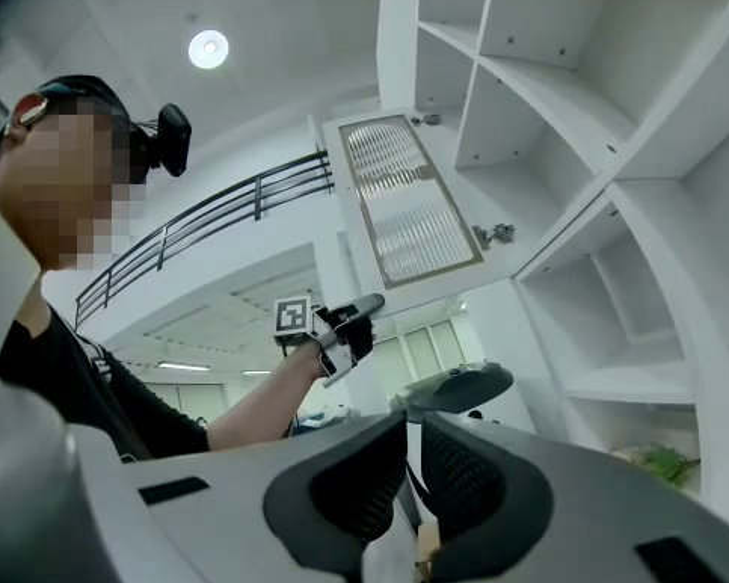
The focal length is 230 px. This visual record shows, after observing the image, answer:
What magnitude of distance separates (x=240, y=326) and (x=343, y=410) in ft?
11.106

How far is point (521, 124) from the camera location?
1.264 ft

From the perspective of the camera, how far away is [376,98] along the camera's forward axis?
302.8 centimetres

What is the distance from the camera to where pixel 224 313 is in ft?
10.379

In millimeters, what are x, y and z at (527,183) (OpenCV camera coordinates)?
(412, -292, 464)

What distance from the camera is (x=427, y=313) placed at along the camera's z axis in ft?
17.266

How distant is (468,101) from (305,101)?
3798 mm

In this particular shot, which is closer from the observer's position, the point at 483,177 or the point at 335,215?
the point at 483,177

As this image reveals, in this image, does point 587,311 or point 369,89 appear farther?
point 369,89

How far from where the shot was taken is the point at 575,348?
1.055 ft

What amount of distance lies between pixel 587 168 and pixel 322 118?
4.040 m

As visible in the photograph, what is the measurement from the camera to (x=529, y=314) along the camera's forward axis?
377 millimetres

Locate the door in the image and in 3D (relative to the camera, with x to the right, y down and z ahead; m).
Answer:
(406, 204), at (0.094, -0.204, 0.506)

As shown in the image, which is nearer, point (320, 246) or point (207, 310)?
point (320, 246)

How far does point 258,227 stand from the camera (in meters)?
2.145

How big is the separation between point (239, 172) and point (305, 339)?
12.179 ft

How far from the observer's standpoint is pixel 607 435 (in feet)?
0.803

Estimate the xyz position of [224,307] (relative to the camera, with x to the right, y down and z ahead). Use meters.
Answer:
(-1.933, 0.202, 2.986)
